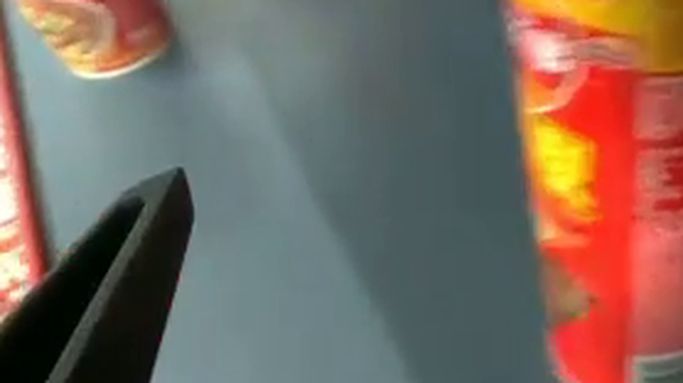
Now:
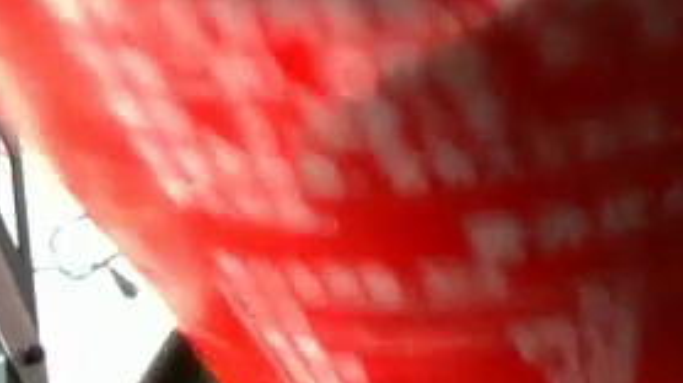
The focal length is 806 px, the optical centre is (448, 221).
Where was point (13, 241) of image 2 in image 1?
out of view
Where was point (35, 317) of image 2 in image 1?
out of view
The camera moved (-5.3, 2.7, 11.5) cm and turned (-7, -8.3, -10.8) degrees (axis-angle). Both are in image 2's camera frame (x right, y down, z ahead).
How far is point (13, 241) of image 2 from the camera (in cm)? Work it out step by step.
Same point in image 1: out of view, so can't triangulate
Depth by eye ≈ 41.9 cm
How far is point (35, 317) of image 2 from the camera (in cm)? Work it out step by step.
Same point in image 1: out of view, so can't triangulate
Depth by eye ≈ 40.8 cm
